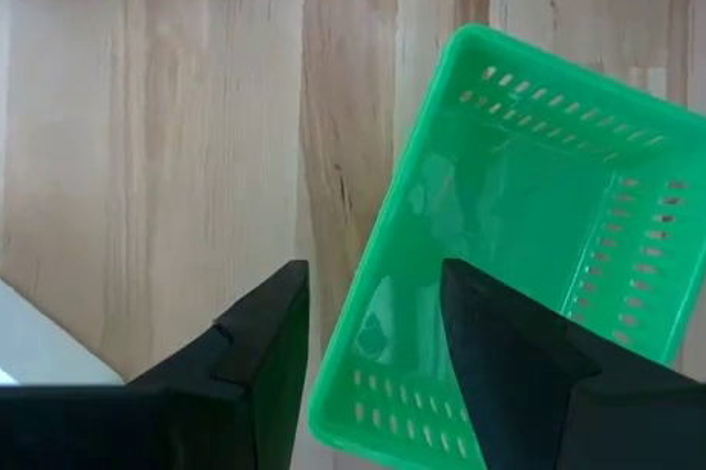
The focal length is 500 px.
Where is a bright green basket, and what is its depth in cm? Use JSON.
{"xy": [565, 186], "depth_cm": 22.8}
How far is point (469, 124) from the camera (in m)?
0.226
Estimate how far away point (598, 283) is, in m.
0.215
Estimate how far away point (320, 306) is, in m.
0.230
